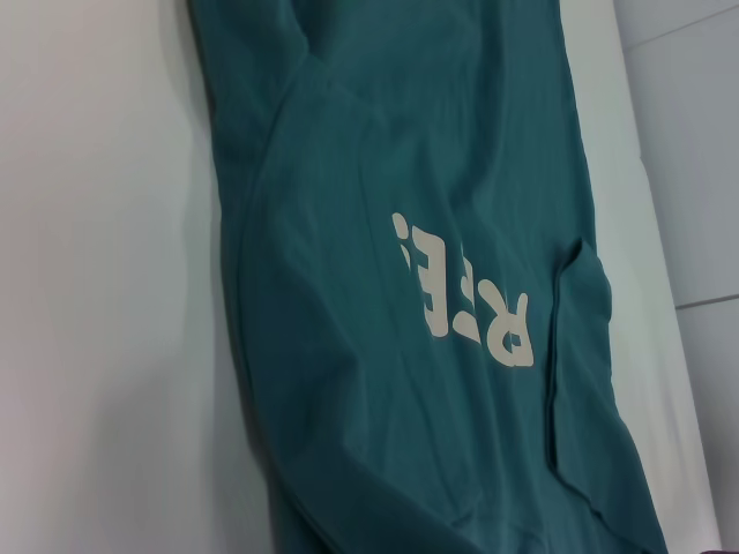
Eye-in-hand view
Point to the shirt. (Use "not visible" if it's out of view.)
column 404, row 231
